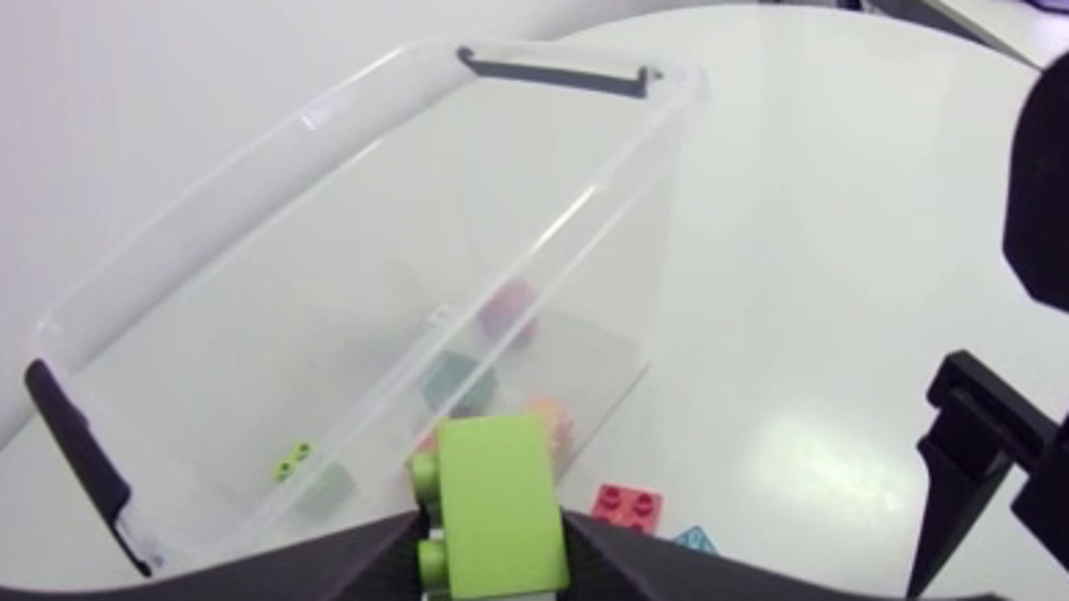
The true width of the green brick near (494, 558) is 0.7 inches.
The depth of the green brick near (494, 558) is 3.7 inches.
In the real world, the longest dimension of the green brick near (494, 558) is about 1.1 inches.
